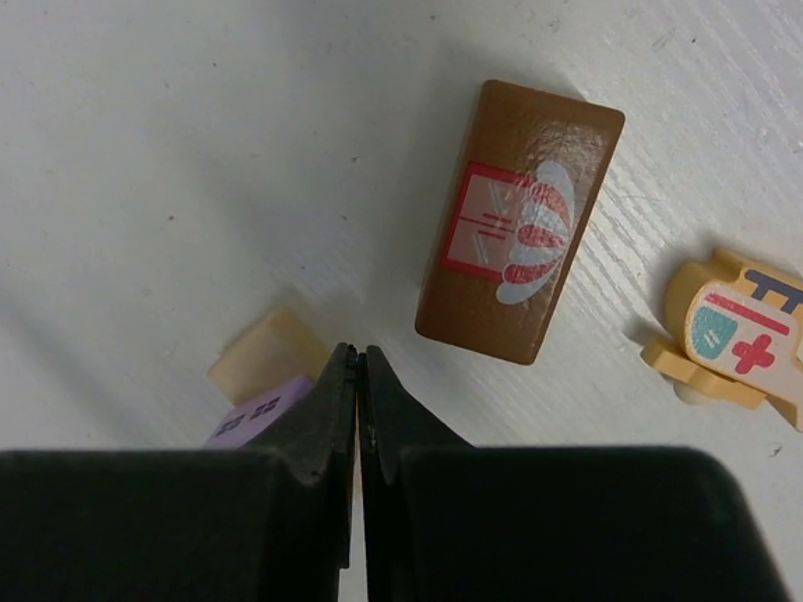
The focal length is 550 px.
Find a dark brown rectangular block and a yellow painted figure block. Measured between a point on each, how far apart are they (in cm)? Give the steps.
Dark brown rectangular block: pixel (538, 154), depth ≈ 11.5 cm
Yellow painted figure block: pixel (733, 312), depth ≈ 13.2 cm
Difference in the image plane ≈ 6.3 cm
Depth difference = 13.2 − 11.5 = 1.7 cm
Total distance = √(difference in the image plane² + depth difference²) = √(6.3² + 1.7²) = 6.5 cm
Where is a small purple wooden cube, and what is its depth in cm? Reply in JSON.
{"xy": [249, 419], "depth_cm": 14.6}
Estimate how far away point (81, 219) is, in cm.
17.0
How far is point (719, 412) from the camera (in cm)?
15.5
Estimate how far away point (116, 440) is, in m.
0.196
